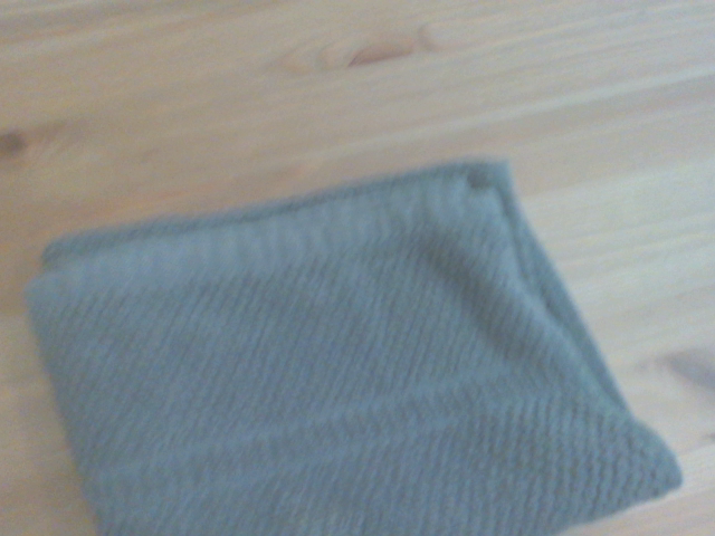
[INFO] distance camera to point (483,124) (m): 0.367
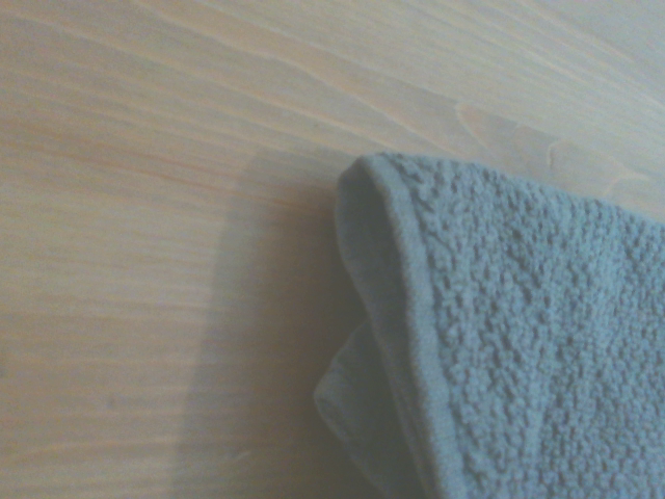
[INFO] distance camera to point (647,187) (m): 0.228
